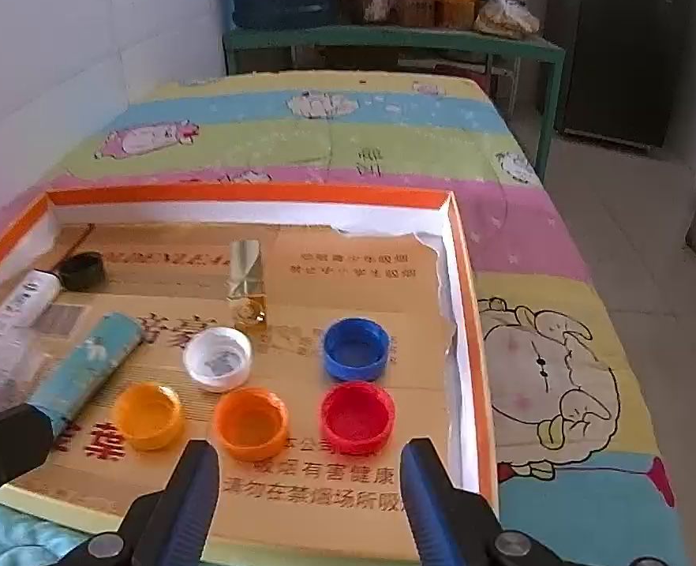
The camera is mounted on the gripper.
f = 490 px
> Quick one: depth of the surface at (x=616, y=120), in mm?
1890 millimetres
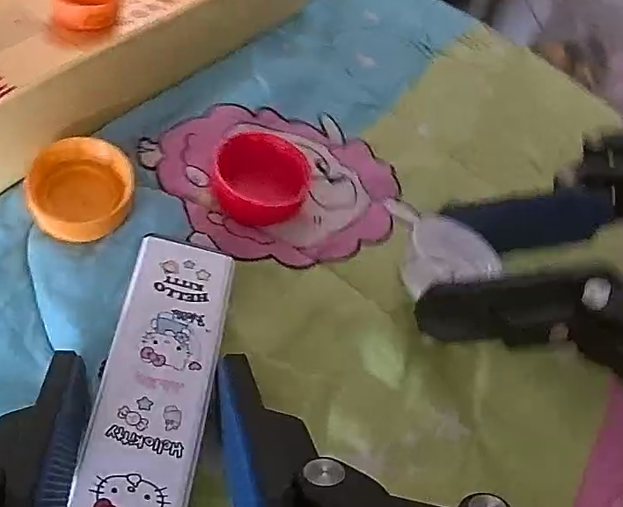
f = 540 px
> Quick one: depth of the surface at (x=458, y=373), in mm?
152 millimetres
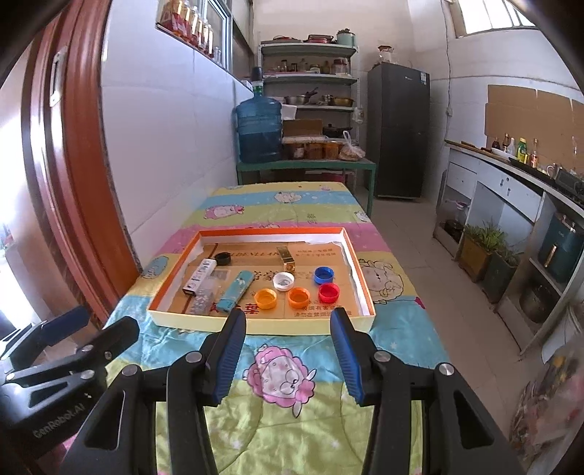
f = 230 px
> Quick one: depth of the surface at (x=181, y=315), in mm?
251 millimetres
